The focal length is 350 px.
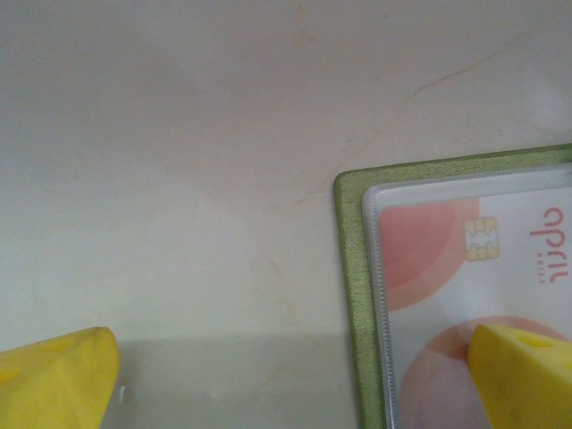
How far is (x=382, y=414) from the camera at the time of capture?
0.333ft

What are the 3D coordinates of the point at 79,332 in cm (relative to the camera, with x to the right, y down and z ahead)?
(-5.2, 3.0, 8.7)

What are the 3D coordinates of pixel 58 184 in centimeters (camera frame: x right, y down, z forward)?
(-7.0, -0.9, 10.8)

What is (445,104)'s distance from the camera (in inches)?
3.93

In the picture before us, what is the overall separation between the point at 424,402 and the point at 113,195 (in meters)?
0.11

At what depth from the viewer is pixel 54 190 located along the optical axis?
108 mm

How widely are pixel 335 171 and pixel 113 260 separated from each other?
7.2cm

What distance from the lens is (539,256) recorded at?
98 millimetres

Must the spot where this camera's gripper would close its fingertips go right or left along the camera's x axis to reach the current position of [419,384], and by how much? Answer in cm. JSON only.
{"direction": "right", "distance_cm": 3.7}

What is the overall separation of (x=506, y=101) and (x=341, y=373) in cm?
9.1

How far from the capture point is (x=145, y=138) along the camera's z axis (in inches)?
4.16

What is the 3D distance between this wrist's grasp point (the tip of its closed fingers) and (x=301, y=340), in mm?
10

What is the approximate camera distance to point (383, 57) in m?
0.10

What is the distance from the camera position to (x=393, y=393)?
0.10 meters

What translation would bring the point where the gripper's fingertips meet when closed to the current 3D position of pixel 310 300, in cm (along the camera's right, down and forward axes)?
(0.5, -0.9, 0.9)

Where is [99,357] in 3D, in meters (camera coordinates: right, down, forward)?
(-0.047, 0.036, 0.087)

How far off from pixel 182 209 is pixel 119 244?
0.074 ft

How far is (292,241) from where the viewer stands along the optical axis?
103 millimetres

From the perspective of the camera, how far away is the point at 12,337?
0.358ft

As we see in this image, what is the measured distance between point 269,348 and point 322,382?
19 mm

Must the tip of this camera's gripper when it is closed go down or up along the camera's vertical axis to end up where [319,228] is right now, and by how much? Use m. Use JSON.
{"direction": "up", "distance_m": 0.031}

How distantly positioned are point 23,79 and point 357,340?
12.9 cm
